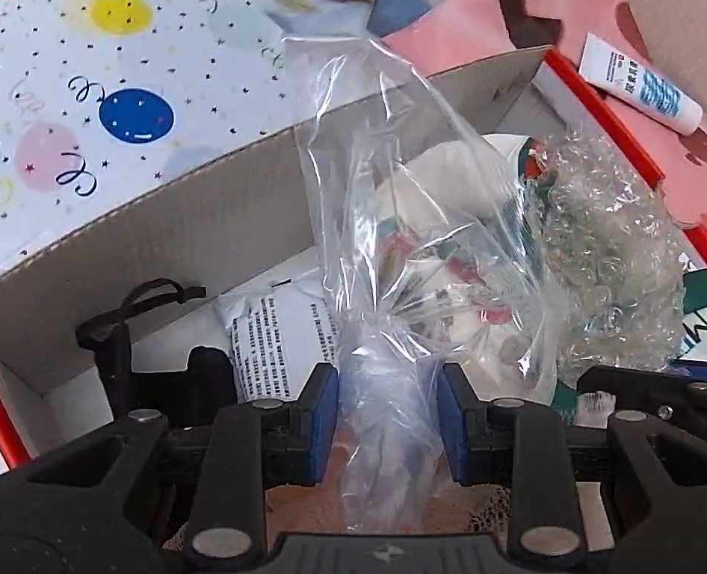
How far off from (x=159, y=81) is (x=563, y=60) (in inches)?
8.55

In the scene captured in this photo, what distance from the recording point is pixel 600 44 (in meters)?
0.388

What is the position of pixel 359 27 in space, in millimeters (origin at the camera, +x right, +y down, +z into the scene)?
(2, -174, 349)

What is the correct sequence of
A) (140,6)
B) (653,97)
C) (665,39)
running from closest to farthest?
(140,6), (653,97), (665,39)

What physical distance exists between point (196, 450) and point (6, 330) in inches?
3.83

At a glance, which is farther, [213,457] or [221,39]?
[221,39]

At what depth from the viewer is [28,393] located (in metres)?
0.178

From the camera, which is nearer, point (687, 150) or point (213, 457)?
point (213, 457)

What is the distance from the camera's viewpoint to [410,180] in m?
0.164

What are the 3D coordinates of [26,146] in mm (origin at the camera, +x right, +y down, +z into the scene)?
(-174, -70, 252)

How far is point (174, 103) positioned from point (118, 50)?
0.185 feet

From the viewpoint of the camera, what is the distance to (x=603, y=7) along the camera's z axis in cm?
39.0

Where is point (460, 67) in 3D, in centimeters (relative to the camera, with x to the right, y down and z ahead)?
(4.3, -8.8, 20.9)

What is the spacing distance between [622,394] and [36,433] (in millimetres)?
182

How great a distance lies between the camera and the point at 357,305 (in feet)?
0.504

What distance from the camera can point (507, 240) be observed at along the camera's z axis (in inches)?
6.44

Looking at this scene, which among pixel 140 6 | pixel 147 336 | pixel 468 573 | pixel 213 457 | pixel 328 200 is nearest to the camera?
pixel 468 573

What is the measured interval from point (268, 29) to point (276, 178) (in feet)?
0.594

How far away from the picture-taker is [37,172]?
0.818 ft

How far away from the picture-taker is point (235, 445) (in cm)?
8.4

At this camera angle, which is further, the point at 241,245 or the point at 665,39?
the point at 665,39

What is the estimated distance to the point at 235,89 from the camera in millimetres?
301

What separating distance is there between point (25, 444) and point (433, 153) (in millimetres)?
145
